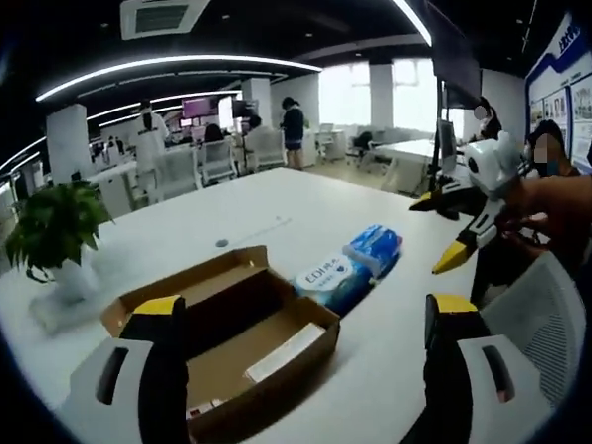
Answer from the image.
Could you estimate how far the surface at column 237, row 64 is from the camera? Give it in m. 4.23
Distance from the white table near column 274, row 215 to the surface at column 384, row 372? Give it in m. 0.59
Between the white table near column 274, row 215 and the surface at column 395, row 229, which is nearer the lens? surface at column 395, row 229
